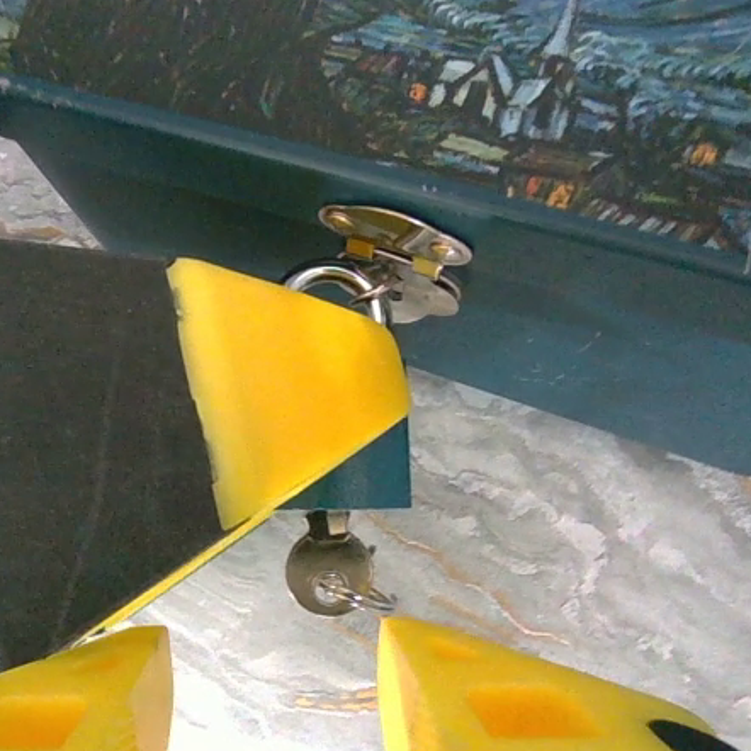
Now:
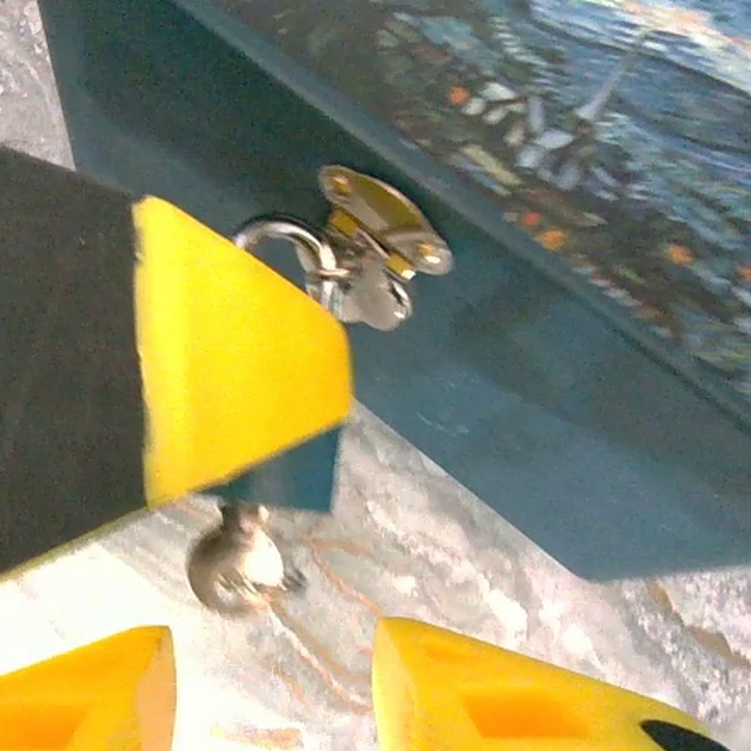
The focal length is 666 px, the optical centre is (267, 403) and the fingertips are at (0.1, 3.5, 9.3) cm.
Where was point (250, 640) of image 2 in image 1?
[338, 621]
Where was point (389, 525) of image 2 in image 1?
[439, 469]
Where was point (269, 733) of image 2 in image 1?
[353, 695]
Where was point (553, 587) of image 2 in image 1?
[628, 501]
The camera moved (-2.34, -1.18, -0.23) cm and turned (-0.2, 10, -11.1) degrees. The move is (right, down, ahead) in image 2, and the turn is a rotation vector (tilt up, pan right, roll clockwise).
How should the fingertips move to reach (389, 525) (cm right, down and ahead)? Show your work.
In image 1: (439, 469)
Lens distortion: small
Without the rotation = (439, 469) rotated by (0.2, -10, 11.1) degrees = (305, 485)
Disparity in x = 305 - 389 = -84 px
Pixels from centre = 305 - 267 = 38 px
Depth = (focal length * move right - pixels from centre * move ahead) / disparity = (666 * (-2.34) - 38 * (-0.23)) / (-84) = (-1558.44 - (-8.74)) / (-84) = -1549.7 / (-84) = 18.4 cm
Right of the camera = (x - centre x) * depth / focal length = (389 - 267) * 18.4 / 666 = 3.4 cm
Down from the camera = (y - centre y) * depth / focal length = (525 - 403) * 18.4 / 666 = 3.4 cm
From the fingertips = (right, down, depth) - fingertips = (3.4, 3.4, 18.4) - (0.1, 3.5, 9.3) = (3.3, -0.1, 9.1) cm
Between the fingers? no
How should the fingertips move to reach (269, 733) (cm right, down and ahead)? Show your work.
In image 1: (353, 695)
Lens distortion: small
Without the rotation = (353, 695) rotated by (0.2, -10, 11.1) degrees = (179, 692)
Disparity in x = 179 - 269 = -90 px
Pixels from centre = 179 - 267 = -88 px
Depth = (focal length * move right - pixels from centre * move ahead) / disparity = (666 * (-2.34) - (-88) * (-0.23)) / (-90) = (-1558.44 - 20.24) / (-90) = -1578.68 / (-90) = 17.5 cm
Right of the camera = (x - centre x) * depth / focal length = (269 - 267) * 17.5 / 666 = 0.1 cm
Down from the camera = (y - centre y) * depth / focal length = (733 - 403) * 17.5 / 666 = 8.7 cm
From the fingertips = (right, down, depth) - fingertips = (0.1, 8.7, 17.5) - (0.1, 3.5, 9.3) = (0.0, 5.2, 8.2) cm
Between the fingers? no
